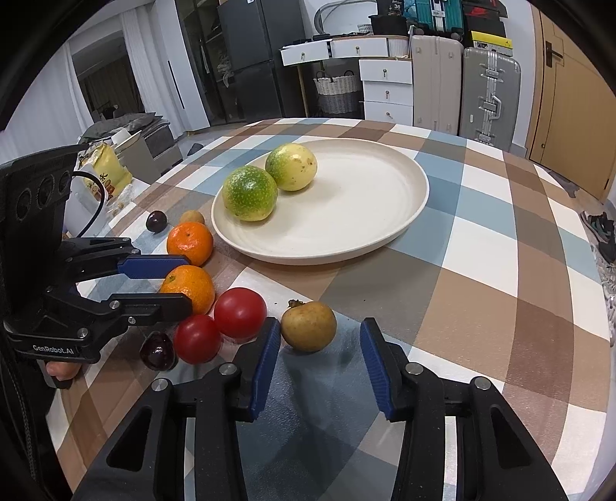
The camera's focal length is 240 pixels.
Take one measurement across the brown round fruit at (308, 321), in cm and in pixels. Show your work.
Physical size ≈ 2.9 cm
Endpoints: (306, 352), (310, 301)
Size in the image = √((310 − 306)² + (352 − 301)²) = 51 px
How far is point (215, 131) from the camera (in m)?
2.490
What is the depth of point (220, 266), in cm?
19.9
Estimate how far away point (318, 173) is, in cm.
26.6
